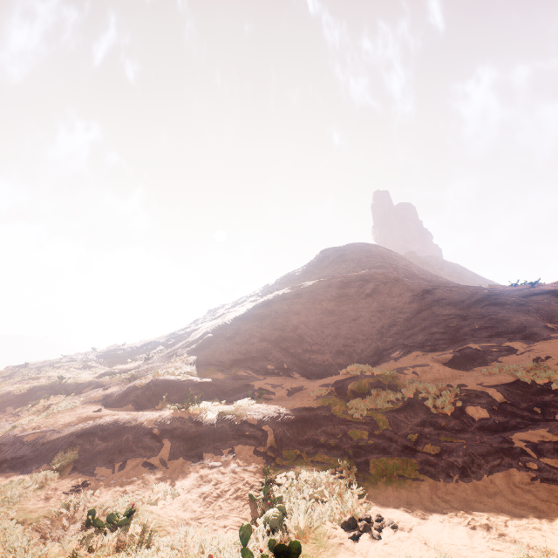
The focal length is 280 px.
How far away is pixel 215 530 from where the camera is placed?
4.76 meters

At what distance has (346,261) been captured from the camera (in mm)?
34719

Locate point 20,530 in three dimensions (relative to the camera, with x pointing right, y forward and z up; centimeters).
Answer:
(-500, 539, -486)

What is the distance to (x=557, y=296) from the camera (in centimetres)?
1324

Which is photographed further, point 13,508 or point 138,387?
point 138,387

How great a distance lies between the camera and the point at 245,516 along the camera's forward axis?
506 centimetres

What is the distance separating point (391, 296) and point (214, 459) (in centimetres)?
1431

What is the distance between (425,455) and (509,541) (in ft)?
8.06

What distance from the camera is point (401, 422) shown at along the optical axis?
286 inches

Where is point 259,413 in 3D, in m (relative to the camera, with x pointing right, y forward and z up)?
(-0.61, 8.62, -4.16)

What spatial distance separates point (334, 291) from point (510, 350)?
1024 cm

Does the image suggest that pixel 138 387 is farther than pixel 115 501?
Yes

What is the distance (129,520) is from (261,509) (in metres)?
2.43

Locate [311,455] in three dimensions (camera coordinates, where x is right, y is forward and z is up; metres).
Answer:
(0.80, 6.85, -4.34)

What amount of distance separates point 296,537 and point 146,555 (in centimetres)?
217

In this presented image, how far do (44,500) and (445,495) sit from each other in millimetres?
8731

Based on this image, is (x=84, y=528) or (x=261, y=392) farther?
(x=261, y=392)

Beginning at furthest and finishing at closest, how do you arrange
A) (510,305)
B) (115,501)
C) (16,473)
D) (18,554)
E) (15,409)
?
(15,409) → (510,305) → (16,473) → (115,501) → (18,554)

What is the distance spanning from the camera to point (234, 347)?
16016 mm

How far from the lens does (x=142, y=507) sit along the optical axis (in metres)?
5.71

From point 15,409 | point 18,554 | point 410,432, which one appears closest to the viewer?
point 18,554

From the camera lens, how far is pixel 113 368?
20.9 metres

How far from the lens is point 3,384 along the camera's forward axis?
2283cm
